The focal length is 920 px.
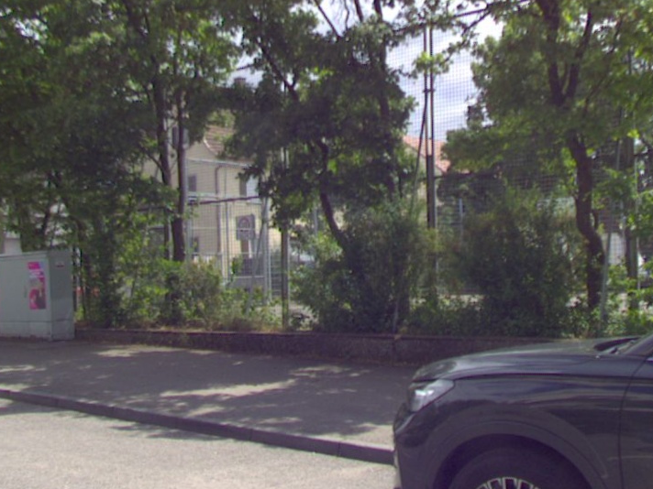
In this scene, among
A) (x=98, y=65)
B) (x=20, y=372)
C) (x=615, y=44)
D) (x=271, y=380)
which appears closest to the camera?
(x=615, y=44)

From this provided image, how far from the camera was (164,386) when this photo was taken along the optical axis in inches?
423

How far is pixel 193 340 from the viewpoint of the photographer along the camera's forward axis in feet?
46.8

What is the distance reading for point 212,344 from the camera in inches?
552

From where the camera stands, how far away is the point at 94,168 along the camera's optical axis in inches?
590

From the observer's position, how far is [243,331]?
13980 mm

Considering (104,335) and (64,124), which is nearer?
(64,124)

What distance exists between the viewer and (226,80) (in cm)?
1554

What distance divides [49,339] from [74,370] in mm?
3738

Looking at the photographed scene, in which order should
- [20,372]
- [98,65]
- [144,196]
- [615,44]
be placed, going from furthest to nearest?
1. [144,196]
2. [98,65]
3. [20,372]
4. [615,44]

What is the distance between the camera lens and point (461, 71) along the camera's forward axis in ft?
41.7

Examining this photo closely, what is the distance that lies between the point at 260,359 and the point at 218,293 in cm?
239

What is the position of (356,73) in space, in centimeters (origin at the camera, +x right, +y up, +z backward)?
(39, 219, -1208)

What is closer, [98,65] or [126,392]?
[126,392]

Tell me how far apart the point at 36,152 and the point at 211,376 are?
7.33 metres

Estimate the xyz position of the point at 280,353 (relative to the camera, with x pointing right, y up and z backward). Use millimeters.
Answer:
(-667, -1532, -13109)

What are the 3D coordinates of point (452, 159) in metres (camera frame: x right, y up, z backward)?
(1.59, 1.05, -11.66)

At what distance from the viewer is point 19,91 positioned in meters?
16.8

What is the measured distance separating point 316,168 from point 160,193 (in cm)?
334

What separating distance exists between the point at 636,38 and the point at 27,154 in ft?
34.8

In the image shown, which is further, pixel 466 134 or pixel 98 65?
pixel 98 65

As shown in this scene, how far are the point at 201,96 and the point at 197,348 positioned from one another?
4.06m

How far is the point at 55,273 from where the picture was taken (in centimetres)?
1604
